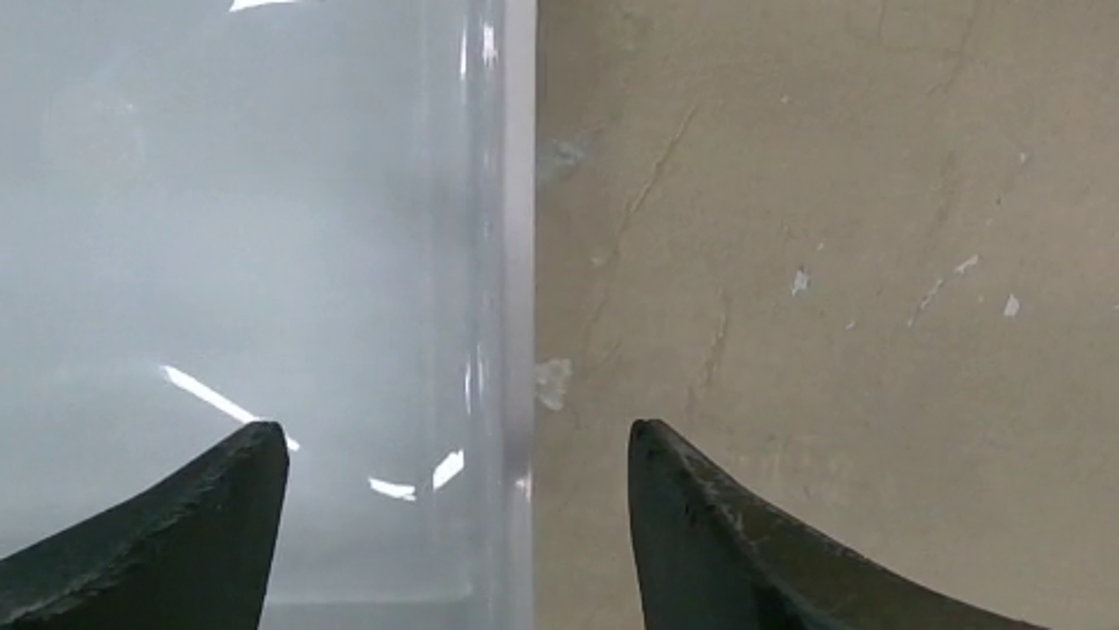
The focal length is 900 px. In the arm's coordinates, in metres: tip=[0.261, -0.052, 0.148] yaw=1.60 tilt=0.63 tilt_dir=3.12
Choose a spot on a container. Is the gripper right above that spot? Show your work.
Container: at (147, 19)
Going straight down, the gripper lands at: (456, 296)
Error right in the image ≈ -0.081 m
Error up in the image ≈ 0.075 m
Image right, in the arm's axes = (cos(yaw), sin(yaw)) = (cos(1.60), sin(1.60)) = (-0.029, 1.000)
Image up, in the arm's axes = (-sin(yaw), cos(yaw)) = (-1.000, -0.029)
Move = error right × image right + error up × image up = -0.081 × (-0.029, 1.000) + 0.075 × (-1.000, -0.029) = (-0.073, -0.083) m
New position = tip + move = (0.261, -0.052) + (-0.073, -0.083) = (0.188, -0.135) m
Length of the move = √((-0.073)² + (-0.083)²) = 0.111 m
Lined up (within 0.02 m)? 0.111 ≥ 0.02, so no
